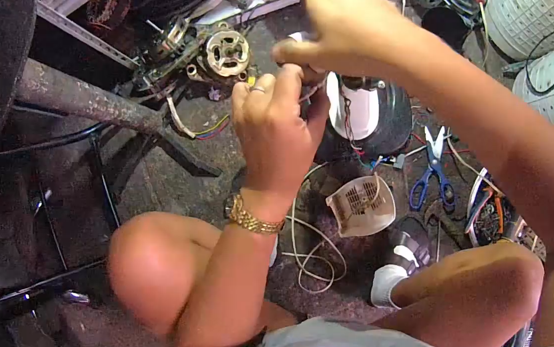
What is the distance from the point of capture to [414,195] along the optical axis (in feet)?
2.246

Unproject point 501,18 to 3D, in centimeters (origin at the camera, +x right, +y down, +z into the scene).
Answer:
(55.0, -38.8, 54.3)

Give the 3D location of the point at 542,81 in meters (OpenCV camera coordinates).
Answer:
(0.589, -0.203, 0.477)

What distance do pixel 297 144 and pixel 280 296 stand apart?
1.899 ft

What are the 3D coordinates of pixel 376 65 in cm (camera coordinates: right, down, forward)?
(6.8, -7.5, 19.7)

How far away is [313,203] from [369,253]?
0.598ft

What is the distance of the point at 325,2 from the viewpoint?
0.214 metres

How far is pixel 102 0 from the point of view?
1.675 ft

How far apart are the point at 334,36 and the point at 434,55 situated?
0.076 m

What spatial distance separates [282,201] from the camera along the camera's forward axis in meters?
0.295

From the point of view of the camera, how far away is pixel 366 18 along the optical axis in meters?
0.195

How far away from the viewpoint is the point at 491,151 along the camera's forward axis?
17.4cm

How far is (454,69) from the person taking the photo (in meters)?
0.167

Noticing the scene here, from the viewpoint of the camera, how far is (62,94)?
36.1 cm

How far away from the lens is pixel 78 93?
409 millimetres
